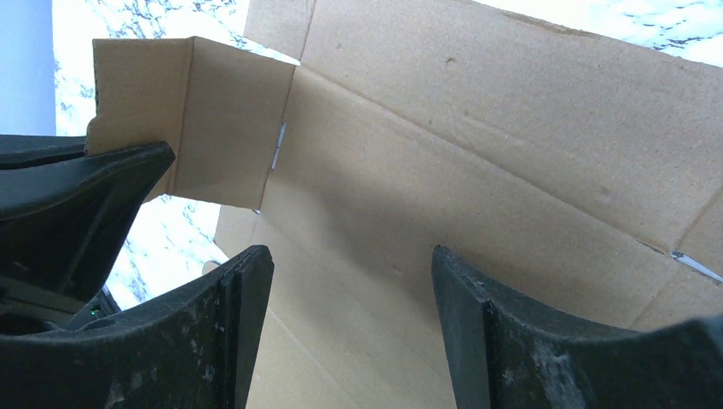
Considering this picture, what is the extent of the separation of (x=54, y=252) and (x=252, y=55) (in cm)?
12.5

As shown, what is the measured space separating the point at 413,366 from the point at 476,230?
2.87 inches

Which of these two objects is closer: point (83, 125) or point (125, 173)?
point (125, 173)

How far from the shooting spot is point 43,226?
0.427ft

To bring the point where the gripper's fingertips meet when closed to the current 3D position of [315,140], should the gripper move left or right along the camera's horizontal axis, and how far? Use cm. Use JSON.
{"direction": "left", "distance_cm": 2.0}

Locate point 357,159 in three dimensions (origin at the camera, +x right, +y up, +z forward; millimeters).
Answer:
(-3, 23, 177)

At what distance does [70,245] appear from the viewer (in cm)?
14.1

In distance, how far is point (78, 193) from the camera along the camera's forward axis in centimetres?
12.9

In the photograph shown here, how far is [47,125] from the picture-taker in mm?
556

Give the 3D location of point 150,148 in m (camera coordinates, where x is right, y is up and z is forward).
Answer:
(-0.097, 0.026, 0.166)

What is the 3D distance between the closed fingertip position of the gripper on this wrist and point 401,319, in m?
0.04

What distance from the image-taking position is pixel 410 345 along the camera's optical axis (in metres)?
0.17

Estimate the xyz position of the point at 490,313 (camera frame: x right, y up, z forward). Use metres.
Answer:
(0.028, -0.023, 0.080)

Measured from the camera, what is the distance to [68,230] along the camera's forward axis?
14.2cm

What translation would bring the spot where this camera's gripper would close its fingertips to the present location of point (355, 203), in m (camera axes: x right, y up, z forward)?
(0.001, 0.021, 0.031)

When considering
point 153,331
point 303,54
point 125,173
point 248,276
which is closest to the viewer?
point 153,331

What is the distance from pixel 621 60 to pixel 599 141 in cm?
2.4

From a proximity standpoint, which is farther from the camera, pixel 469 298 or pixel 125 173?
pixel 125 173

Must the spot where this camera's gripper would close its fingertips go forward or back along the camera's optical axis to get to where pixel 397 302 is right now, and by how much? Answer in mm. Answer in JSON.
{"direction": "forward", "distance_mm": 22}

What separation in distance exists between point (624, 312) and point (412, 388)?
0.317 feet

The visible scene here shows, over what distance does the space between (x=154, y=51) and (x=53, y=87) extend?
0.54 m

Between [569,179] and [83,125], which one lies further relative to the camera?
[83,125]

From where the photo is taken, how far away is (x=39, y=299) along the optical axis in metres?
0.13

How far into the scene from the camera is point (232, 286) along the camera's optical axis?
0.343 ft

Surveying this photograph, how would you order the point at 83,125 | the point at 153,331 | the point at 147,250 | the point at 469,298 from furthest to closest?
the point at 83,125, the point at 147,250, the point at 469,298, the point at 153,331

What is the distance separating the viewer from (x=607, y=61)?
111mm

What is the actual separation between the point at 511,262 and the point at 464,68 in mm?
75
